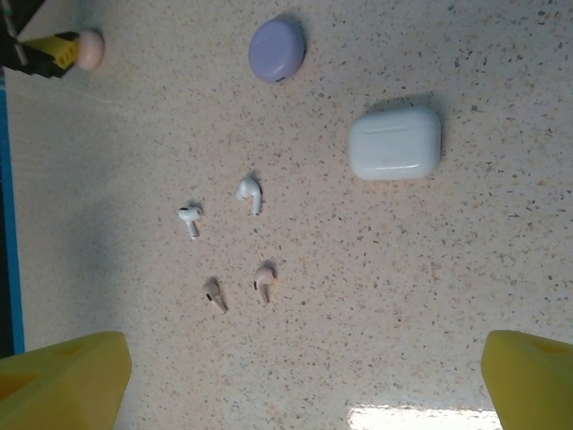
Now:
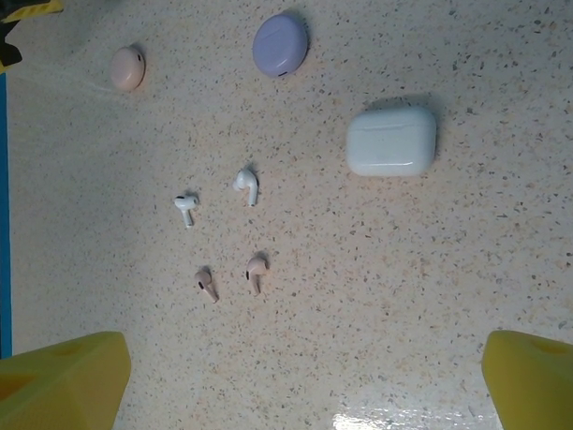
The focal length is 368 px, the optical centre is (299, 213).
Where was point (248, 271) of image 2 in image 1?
[256, 281]
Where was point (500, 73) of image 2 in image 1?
[504, 68]
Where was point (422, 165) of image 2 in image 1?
[428, 166]
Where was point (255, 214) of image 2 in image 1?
[259, 222]
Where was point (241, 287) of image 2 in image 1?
[249, 297]
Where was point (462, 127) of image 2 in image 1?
[467, 126]
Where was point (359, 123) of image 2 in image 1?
[360, 126]
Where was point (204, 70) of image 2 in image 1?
[201, 79]
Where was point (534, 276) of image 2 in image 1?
[550, 277]
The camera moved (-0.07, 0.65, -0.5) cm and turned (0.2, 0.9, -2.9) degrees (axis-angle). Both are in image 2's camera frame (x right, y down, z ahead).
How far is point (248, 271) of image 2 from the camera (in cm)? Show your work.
Same point in image 1: (256, 281)
Lens distortion: small
With the camera's turn undone = (256, 281) rotated by (-0.2, -0.9, 2.9) degrees = (247, 280)
Parallax in y = 280 - 271 = 9 px, too small to triangulate
Estimated depth ≈ 30.3 cm
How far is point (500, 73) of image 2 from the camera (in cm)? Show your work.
Same point in image 1: (504, 68)
Lens distortion: small
With the camera's turn undone = (504, 68) rotated by (-0.2, -0.9, 2.9) degrees = (503, 81)
Parallax in y = 81 - 73 = 8 px, too small to triangulate
Estimated depth ≈ 22.0 cm
